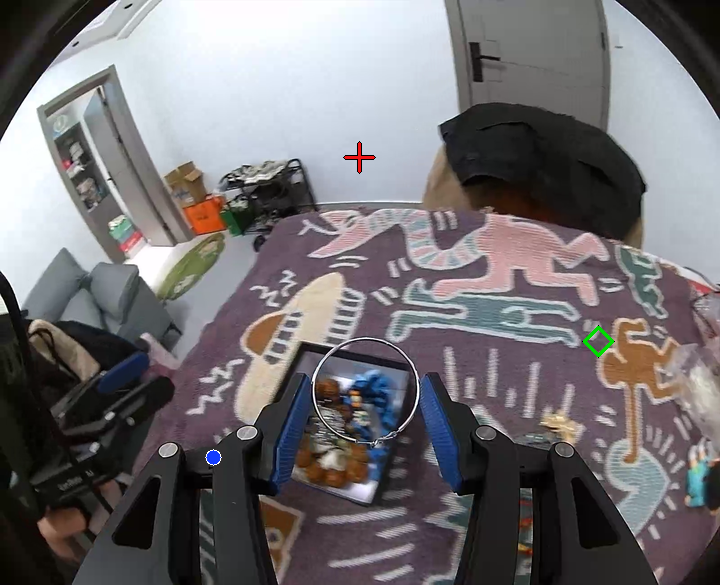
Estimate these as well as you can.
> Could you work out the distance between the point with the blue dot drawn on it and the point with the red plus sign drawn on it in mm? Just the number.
1763
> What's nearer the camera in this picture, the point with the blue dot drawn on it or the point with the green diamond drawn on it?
point with the blue dot drawn on it
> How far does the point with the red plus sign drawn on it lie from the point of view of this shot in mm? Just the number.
1528
